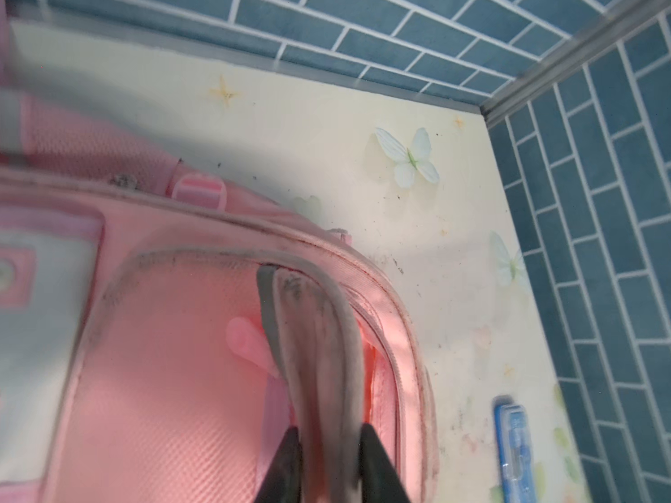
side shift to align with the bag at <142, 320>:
0.095 m to the left
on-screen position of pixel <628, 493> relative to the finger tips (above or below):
below
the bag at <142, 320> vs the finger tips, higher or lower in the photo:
higher
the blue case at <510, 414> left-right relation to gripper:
right
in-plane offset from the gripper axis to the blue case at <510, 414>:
0.246 m to the right, then 0.255 m down
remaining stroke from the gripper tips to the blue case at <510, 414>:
0.207 m
